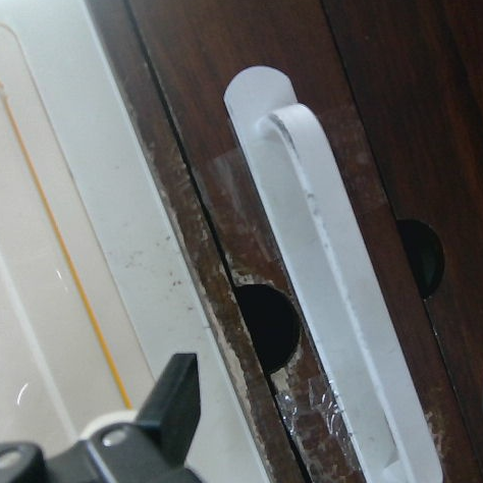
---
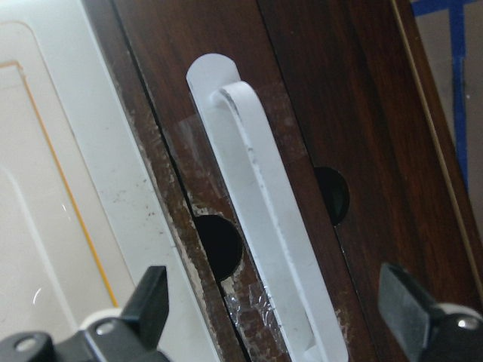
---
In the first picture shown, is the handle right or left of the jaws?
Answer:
Right
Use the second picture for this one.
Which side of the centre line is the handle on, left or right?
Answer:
Right
